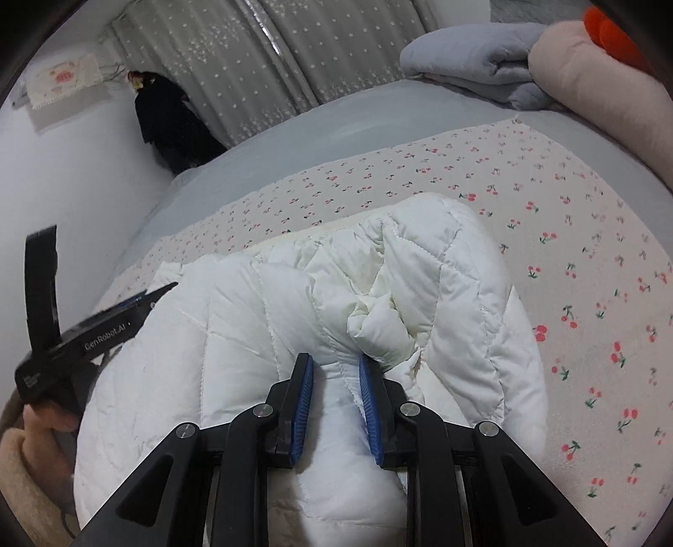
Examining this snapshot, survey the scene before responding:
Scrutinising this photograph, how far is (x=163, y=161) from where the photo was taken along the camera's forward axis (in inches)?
65.82

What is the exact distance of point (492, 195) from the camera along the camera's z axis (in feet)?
0.666

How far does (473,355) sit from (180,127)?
2294mm

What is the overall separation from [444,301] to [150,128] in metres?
2.322

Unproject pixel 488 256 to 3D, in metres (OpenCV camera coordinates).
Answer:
(0.062, -0.018, 0.096)

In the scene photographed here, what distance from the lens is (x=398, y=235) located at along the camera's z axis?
0.381ft

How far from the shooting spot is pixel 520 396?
76mm

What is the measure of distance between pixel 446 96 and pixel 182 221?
0.763 meters

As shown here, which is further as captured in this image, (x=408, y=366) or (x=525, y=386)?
(x=408, y=366)

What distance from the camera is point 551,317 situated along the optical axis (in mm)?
119

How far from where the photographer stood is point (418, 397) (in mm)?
98

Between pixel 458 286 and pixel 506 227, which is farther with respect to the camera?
pixel 506 227

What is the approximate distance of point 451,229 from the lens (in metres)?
0.106

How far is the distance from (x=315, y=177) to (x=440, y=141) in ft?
0.659

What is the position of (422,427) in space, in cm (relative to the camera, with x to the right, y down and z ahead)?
(2.5, 3.8, 6.8)

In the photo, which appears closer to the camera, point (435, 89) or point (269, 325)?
point (269, 325)

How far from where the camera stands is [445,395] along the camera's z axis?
0.097 m

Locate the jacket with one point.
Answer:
[294,295]
